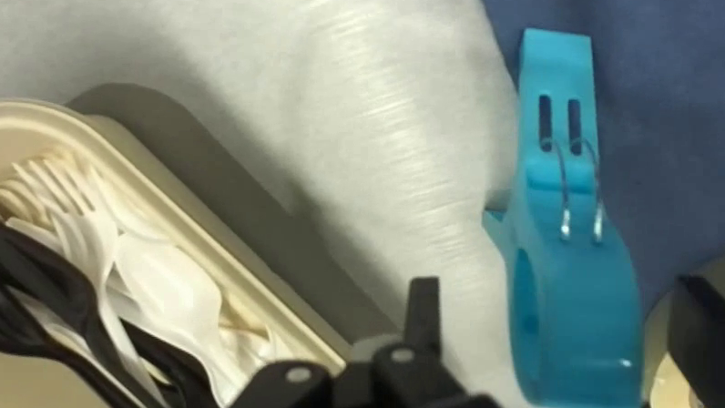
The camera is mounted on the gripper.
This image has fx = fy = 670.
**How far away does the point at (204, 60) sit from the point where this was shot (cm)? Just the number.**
24.0

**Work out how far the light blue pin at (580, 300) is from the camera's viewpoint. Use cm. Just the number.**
14.9

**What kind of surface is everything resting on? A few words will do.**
White and dark blue cloth-like coverings

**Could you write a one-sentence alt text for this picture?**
A robot gripper's view of a cream container of black and white plastic cutlery beside a large bright blue clip.

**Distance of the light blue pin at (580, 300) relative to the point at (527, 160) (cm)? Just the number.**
5.3

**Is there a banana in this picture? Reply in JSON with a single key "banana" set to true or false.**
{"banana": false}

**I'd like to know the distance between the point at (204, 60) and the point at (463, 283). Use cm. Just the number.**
13.4

